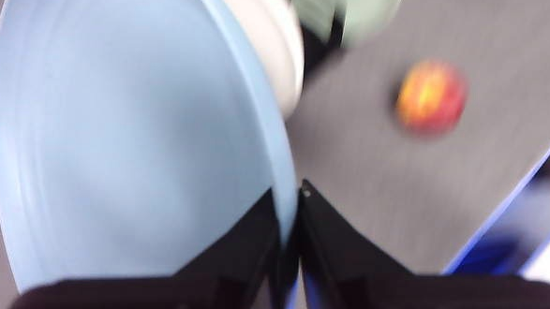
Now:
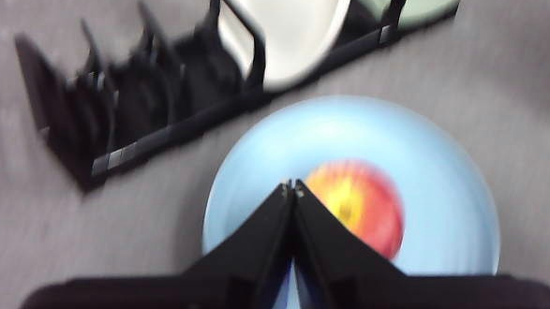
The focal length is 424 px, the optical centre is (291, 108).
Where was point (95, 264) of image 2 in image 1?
hidden
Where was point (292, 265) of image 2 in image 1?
on the gripper
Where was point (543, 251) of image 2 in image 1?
[461, 194]
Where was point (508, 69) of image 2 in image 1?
[429, 52]
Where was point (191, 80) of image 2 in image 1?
hidden
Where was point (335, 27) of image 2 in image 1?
[298, 92]
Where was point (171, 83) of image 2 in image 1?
hidden
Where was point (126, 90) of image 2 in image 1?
hidden
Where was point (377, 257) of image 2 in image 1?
on the gripper
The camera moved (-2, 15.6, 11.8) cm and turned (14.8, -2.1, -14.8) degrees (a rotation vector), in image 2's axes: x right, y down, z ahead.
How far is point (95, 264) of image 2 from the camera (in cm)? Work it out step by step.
In image 1: hidden, so can't triangulate
Depth ≈ 30.7 cm
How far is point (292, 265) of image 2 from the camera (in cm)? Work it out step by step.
In image 1: it moves with the camera, so can't triangulate
Depth ≈ 12.0 cm
